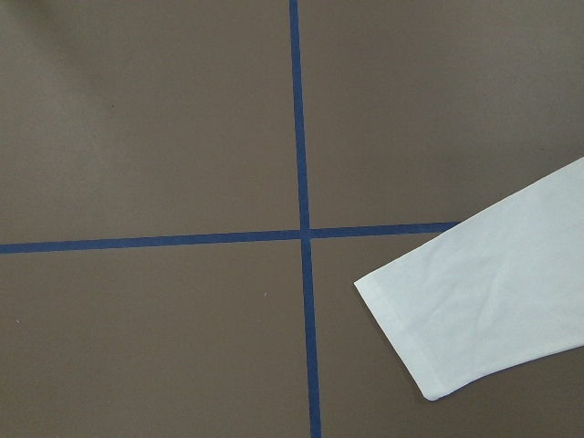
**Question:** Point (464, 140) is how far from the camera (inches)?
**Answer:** Approximately 17.9 in.

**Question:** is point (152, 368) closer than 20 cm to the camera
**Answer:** Nope.

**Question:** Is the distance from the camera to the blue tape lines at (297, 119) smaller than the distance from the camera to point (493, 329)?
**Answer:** Nope.

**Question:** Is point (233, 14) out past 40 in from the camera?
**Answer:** Nope.

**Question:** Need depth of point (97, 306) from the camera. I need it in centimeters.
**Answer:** Approximately 42.3 cm.

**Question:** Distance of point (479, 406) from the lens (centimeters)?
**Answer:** Approximately 38.9 cm.

